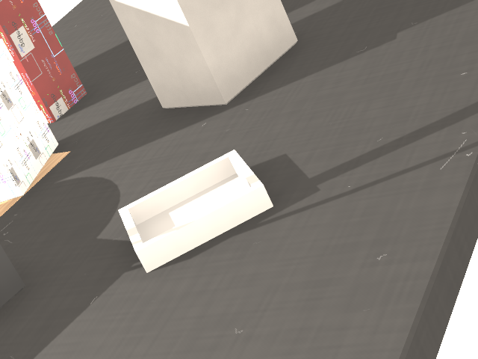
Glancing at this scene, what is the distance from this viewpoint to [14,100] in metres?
0.958

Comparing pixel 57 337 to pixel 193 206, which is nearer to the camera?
pixel 57 337

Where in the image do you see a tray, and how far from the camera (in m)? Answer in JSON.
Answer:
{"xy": [191, 203], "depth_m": 0.763}

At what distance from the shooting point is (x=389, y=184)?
67.2 centimetres

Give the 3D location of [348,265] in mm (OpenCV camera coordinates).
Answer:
(63, 49, 609)

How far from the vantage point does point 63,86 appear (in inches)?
42.90

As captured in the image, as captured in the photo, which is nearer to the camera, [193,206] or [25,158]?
[193,206]

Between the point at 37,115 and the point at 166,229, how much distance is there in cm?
29.5

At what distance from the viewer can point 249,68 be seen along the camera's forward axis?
3.061 ft

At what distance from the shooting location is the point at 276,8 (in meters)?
0.957

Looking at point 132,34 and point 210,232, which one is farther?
point 132,34

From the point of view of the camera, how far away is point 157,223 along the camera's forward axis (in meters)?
0.759

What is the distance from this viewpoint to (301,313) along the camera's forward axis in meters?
0.587

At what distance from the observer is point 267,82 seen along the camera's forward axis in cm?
92.2

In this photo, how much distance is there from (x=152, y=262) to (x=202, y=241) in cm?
3.6

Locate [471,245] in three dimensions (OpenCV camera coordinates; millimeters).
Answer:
(135, 38, 619)

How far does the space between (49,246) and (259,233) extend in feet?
0.659

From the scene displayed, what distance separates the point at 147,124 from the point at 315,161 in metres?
0.253
